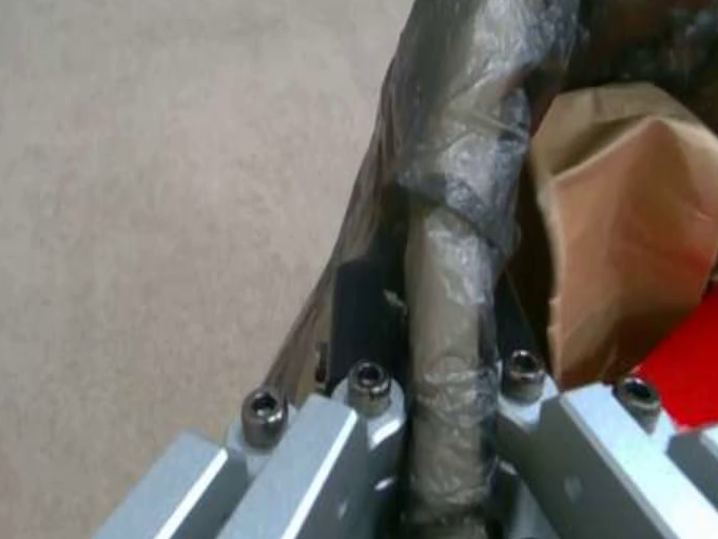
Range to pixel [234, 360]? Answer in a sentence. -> The camera sees pixel [234, 360] at a depth of 25.8 inches.
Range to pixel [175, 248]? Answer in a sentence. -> By my estimate, pixel [175, 248] is 28.4 inches from the camera.
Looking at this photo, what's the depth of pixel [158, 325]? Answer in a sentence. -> Pixel [158, 325] sits 25.8 inches from the camera.
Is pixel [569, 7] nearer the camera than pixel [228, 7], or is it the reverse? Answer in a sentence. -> Out of pixel [569, 7] and pixel [228, 7], closest to the camera is pixel [569, 7].
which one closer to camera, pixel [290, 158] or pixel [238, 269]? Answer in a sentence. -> Between pixel [290, 158] and pixel [238, 269], the one closer to the camera is pixel [238, 269].
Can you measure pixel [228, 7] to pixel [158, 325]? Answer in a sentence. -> Pixel [228, 7] and pixel [158, 325] are 25.2 inches apart.
